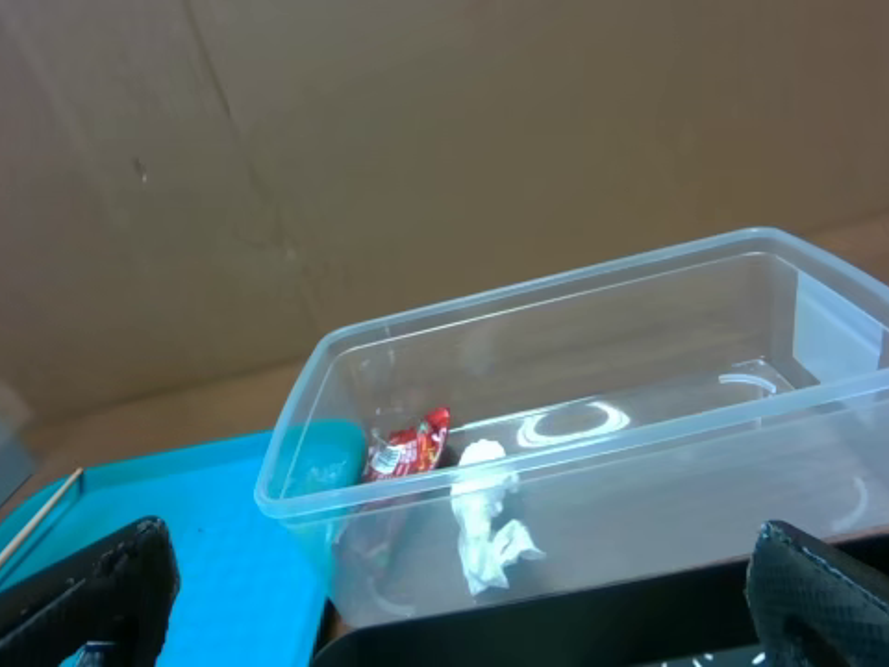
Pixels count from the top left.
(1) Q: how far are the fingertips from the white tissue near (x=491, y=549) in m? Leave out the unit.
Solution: 0.206
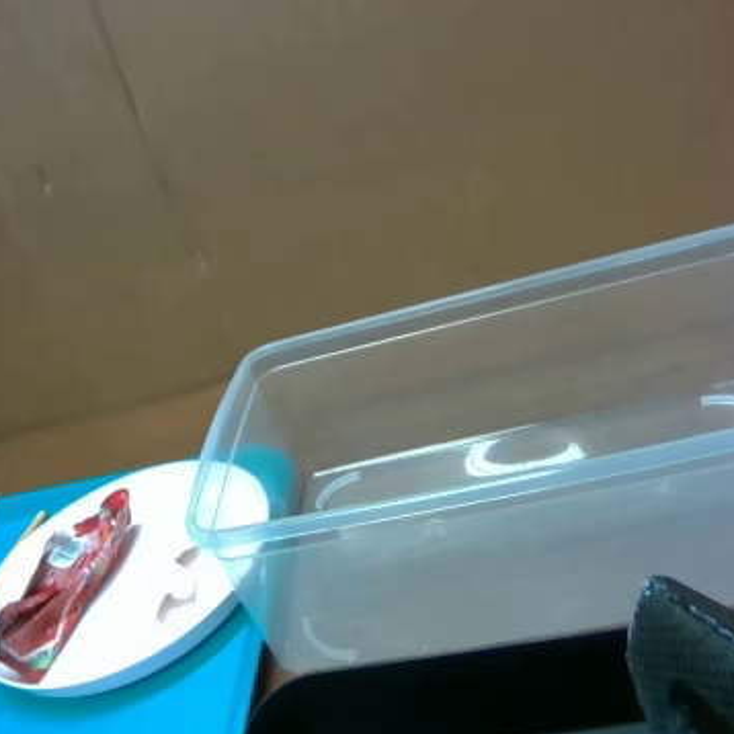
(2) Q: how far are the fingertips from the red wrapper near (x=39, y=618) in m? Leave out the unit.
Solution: 0.342
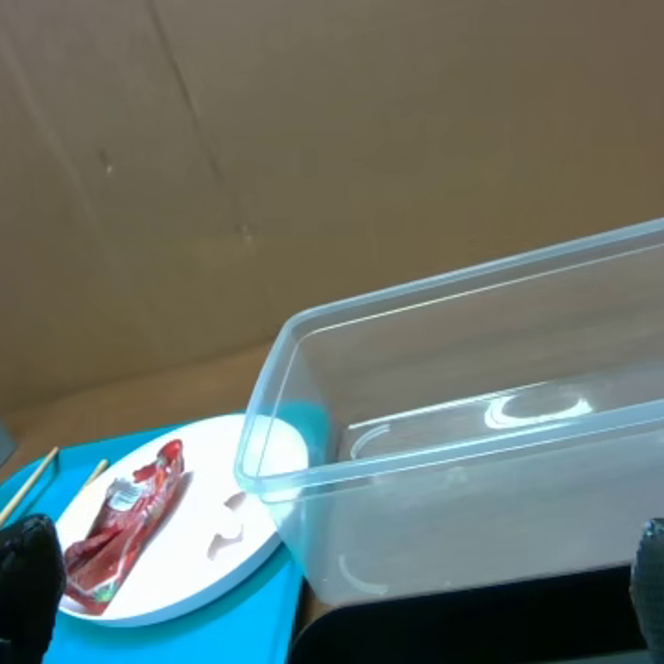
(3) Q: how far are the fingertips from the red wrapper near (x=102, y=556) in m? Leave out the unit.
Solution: 0.344
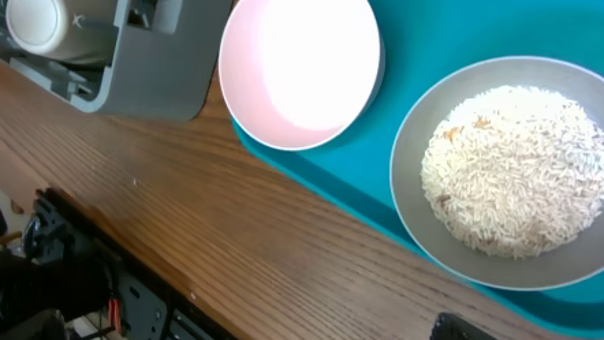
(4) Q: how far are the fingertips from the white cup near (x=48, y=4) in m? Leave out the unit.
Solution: 0.333
